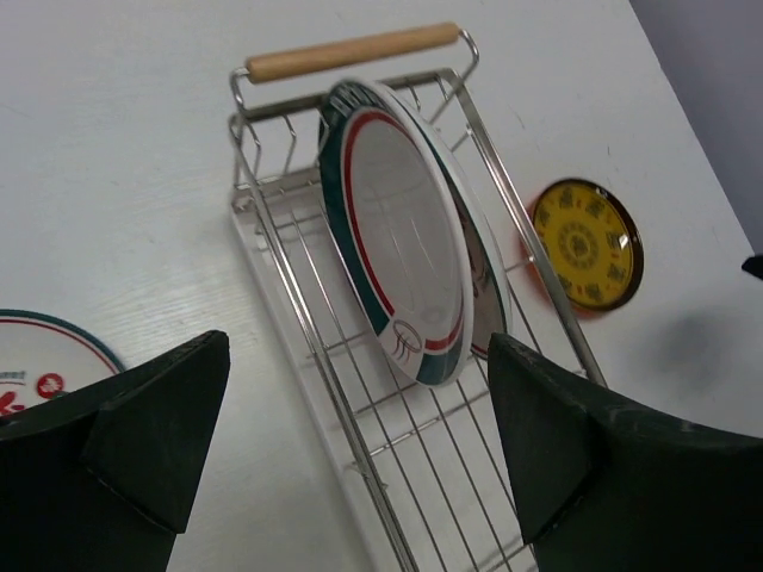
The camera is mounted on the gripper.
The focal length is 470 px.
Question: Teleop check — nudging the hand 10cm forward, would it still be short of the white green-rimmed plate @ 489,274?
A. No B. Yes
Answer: A. No

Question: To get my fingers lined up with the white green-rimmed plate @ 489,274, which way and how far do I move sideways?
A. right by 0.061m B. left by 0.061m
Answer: A. right by 0.061m

